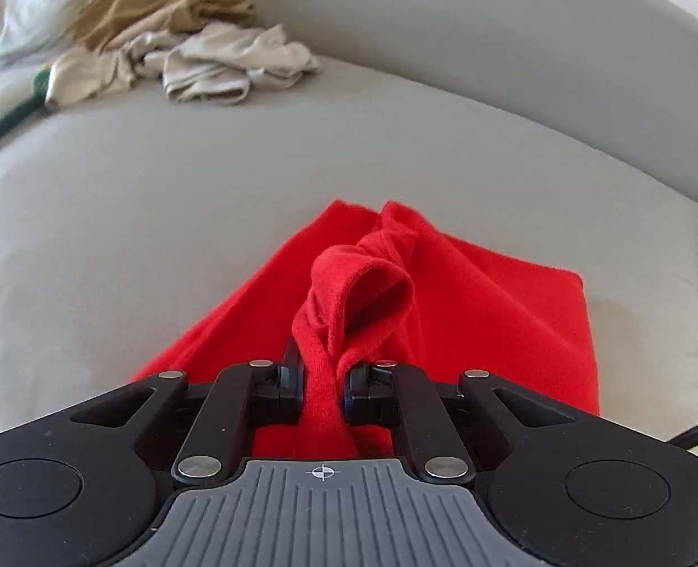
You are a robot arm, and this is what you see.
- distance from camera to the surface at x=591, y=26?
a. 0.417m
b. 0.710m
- a
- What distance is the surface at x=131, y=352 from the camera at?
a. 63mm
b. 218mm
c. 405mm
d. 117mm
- b
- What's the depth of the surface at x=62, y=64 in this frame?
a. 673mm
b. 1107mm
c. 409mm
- c
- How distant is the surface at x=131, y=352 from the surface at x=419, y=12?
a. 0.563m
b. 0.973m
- a
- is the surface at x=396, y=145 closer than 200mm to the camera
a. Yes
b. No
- b
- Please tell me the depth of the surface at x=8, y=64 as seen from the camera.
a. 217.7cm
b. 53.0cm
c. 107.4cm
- b
